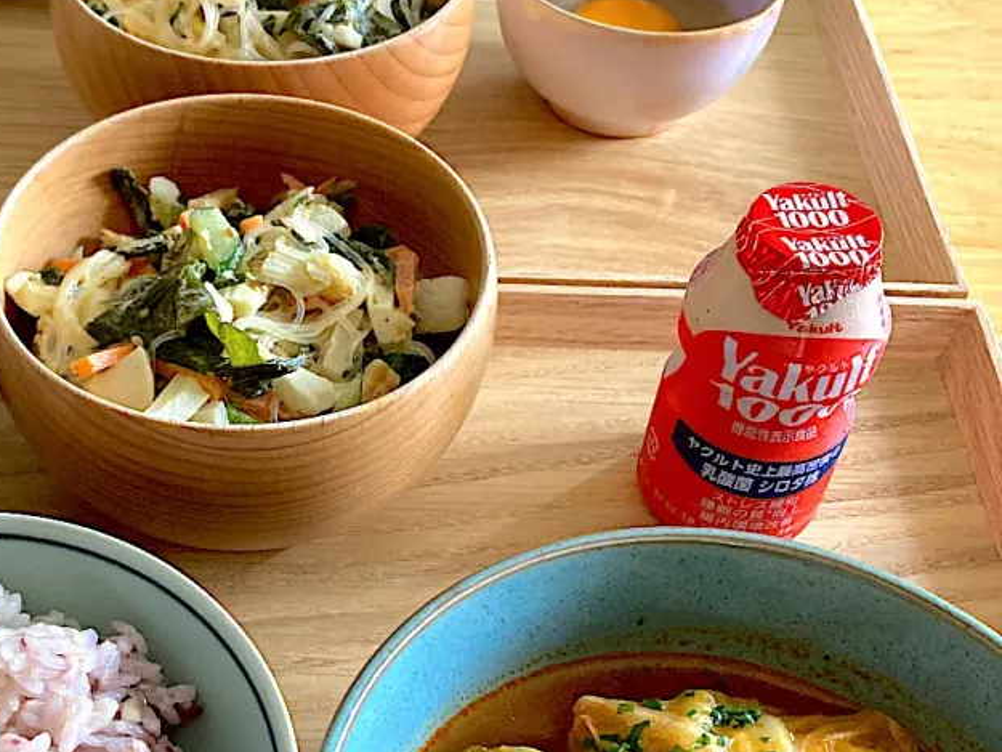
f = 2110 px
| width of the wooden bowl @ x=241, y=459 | 108 mm |
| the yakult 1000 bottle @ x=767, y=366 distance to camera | 427 mm |
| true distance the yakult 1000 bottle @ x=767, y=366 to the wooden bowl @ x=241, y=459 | 108 mm |
